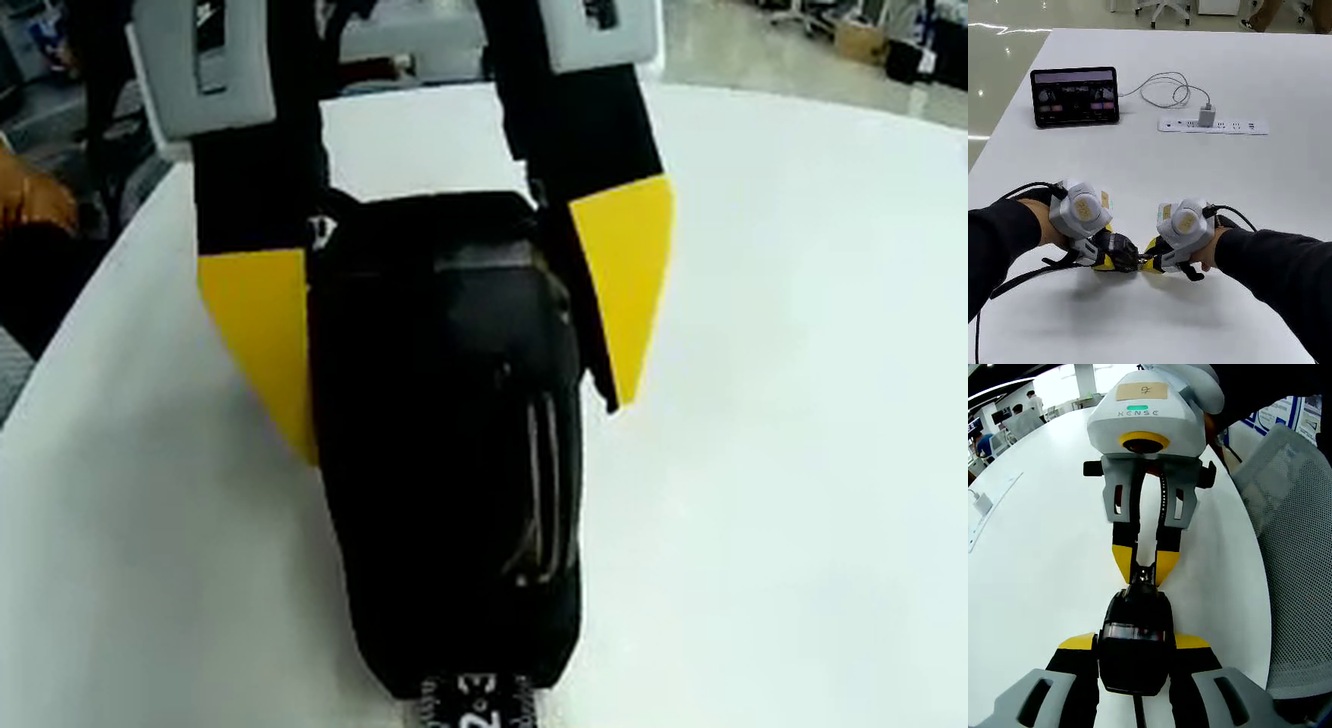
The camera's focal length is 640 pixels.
(1) I'd like to know the distance between point (205,349) and point (850,425). Use mm. Format: JSON
Solution: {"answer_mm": 225}
(2) Quick one: depth of point (850,425), in mm? Format: JSON
Solution: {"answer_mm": 184}
(3) Tell me how far into the scene point (827,46) sits, measured from the camera. Use mm. Format: JSON
Solution: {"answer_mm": 3764}
(4) What is the distance between the camera and point (951,91), in mm? Format: JSON
Solution: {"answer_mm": 3346}
(5) Length of the straight line joining point (25,386) and point (592,446), in mm? Format: JSON
Solution: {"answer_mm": 220}
(6) How far does point (827,46) sit from point (951,91), in mm? Format: JSON
Solution: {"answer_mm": 963}
